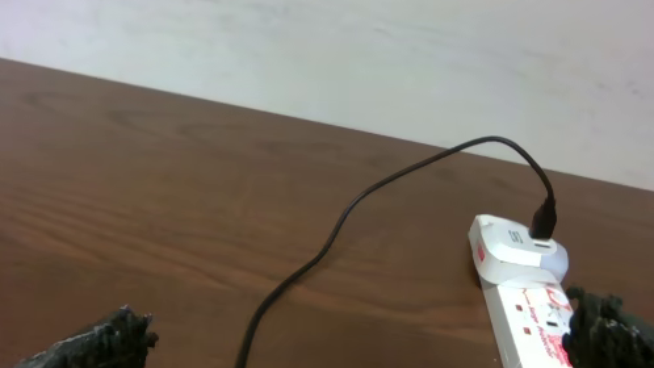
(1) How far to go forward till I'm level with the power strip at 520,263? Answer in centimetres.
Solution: 20.5
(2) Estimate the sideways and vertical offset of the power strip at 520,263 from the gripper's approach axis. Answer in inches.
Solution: 5.3 to the right; 4.7 down
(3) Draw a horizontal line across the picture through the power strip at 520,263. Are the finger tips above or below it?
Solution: below
